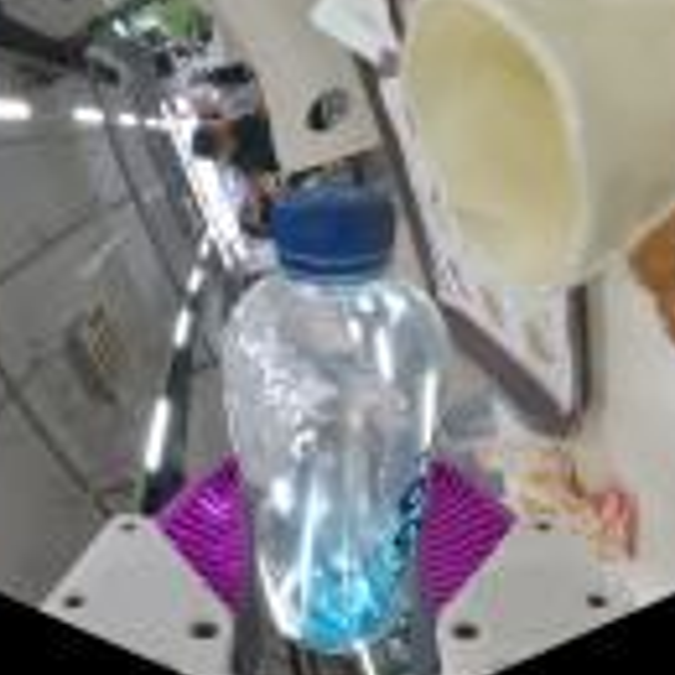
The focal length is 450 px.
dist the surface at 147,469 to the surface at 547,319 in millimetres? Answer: 4095
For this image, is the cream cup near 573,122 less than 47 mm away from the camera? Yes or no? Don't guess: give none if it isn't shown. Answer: no
